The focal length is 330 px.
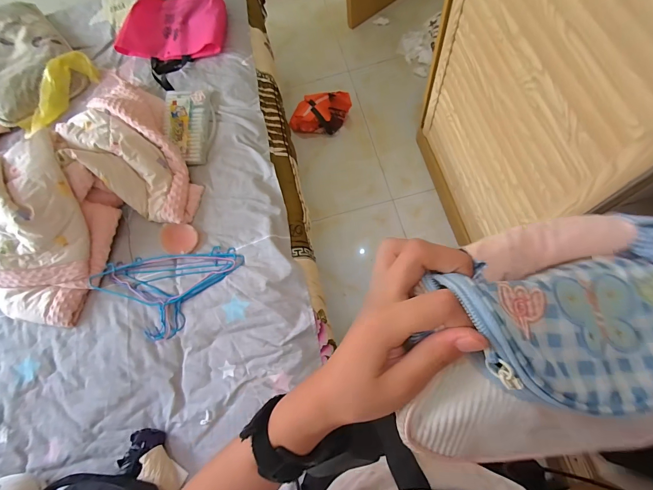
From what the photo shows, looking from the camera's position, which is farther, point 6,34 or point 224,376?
point 6,34

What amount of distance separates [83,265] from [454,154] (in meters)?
1.202

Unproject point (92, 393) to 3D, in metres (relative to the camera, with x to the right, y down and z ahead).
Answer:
(-0.588, 0.372, 0.816)

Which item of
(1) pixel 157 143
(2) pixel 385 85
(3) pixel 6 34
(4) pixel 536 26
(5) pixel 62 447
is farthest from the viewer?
(2) pixel 385 85

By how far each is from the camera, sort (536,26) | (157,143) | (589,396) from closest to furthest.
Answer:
1. (589,396)
2. (536,26)
3. (157,143)

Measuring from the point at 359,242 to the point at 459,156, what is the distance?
55.7 centimetres

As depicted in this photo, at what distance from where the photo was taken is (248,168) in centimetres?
99.3

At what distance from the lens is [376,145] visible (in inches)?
57.47

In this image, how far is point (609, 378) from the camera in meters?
0.163

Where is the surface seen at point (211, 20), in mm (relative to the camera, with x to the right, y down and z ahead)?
(-384, -748, 1081)

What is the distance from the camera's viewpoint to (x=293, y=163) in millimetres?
1040

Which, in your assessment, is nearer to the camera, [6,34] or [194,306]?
[194,306]

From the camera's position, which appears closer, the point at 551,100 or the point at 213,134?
the point at 551,100

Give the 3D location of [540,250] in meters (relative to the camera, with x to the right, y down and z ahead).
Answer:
(0.139, 0.003, 0.211)

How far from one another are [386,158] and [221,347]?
1027 mm

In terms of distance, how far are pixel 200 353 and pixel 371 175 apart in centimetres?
100.1

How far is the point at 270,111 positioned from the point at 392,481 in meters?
1.035

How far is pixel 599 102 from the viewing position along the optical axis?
54.7 centimetres

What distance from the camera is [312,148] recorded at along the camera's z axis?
1.556 meters

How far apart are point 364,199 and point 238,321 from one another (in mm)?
808

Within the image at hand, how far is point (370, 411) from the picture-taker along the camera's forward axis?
18.7cm

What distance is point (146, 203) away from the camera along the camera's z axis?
3.146ft

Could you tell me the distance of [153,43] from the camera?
111.9cm
